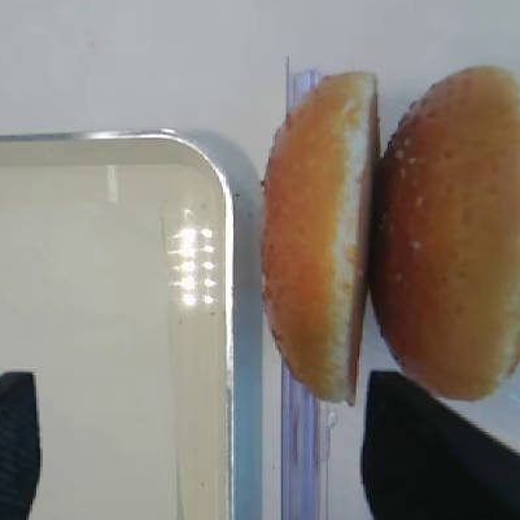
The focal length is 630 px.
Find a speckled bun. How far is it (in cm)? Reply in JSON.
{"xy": [326, 147], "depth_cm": 14.8}
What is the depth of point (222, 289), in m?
0.259
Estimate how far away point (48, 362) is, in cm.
28.1
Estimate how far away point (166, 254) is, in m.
0.264
